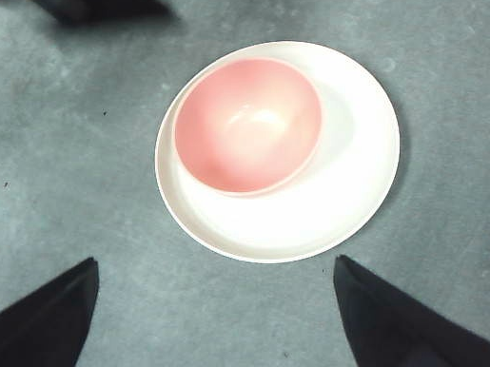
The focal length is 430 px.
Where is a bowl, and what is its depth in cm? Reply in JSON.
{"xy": [246, 126], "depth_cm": 40.0}
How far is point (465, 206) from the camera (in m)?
0.32
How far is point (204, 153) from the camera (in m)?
0.37
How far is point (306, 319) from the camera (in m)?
0.32
